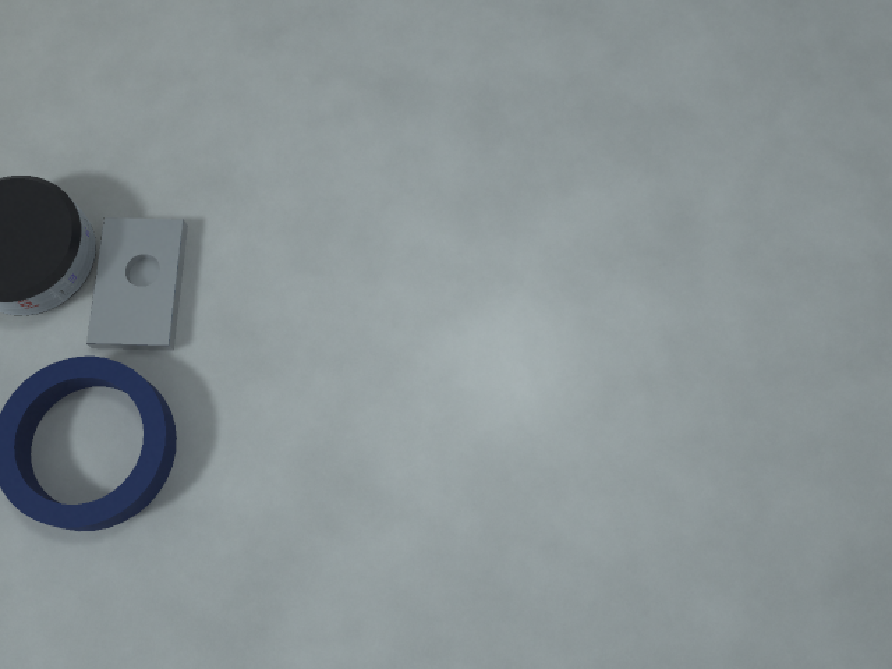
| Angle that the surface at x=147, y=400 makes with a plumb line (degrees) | 89° |
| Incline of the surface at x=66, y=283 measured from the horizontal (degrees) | 89° |
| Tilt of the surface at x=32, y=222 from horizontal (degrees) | 0° |
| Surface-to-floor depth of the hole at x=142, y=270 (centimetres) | 0.8 centimetres |
